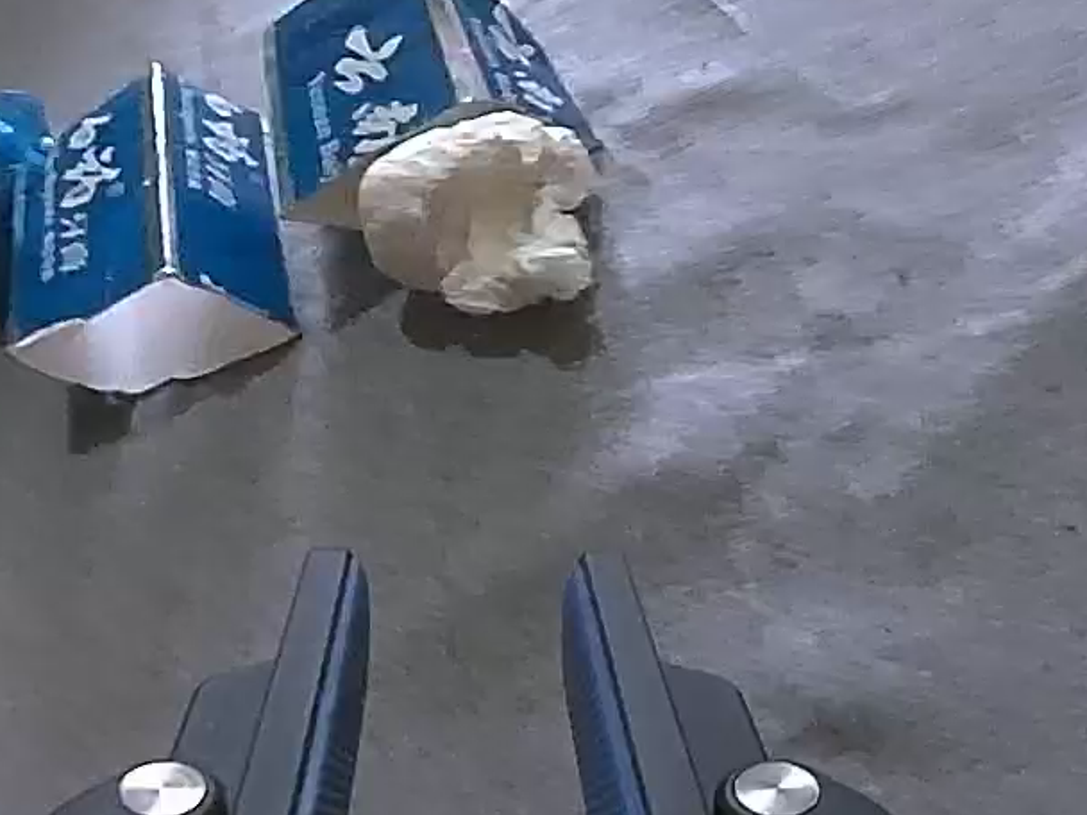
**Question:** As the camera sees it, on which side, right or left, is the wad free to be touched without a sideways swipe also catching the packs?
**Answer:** right

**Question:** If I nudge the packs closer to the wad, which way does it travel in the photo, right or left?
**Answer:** right

